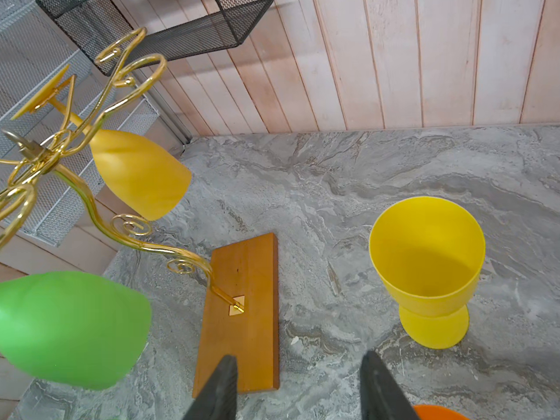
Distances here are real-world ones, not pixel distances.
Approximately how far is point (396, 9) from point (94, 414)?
734 millimetres

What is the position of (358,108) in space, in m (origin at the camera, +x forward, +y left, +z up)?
(0.566, -0.154, 0.186)

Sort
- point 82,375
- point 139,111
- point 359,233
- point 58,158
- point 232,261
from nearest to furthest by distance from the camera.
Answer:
point 58,158 < point 82,375 < point 359,233 < point 232,261 < point 139,111

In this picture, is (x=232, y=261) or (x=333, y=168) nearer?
(x=232, y=261)

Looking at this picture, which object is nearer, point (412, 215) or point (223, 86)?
point (412, 215)

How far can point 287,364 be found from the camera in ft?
1.295

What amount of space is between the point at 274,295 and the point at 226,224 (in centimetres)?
20.3

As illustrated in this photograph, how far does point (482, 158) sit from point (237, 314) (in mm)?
429

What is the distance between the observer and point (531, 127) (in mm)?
416

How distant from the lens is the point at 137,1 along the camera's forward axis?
1.920 feet

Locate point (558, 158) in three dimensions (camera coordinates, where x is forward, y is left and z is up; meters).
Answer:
(0.378, -0.379, 0.065)

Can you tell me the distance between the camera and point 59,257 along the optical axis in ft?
2.242

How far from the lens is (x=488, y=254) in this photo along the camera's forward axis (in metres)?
0.356

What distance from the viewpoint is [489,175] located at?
1.338 ft

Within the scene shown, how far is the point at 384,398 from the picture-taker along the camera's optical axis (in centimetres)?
7.4

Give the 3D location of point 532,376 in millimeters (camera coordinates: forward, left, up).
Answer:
(281, -252, -154)

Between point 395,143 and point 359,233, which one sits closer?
point 359,233

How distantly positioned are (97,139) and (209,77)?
39.1 cm

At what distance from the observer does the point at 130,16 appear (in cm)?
62.1

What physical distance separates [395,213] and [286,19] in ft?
1.295

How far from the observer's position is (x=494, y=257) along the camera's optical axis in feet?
1.152

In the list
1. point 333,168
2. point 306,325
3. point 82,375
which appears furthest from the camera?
point 333,168

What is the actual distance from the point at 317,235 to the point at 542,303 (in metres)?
0.292
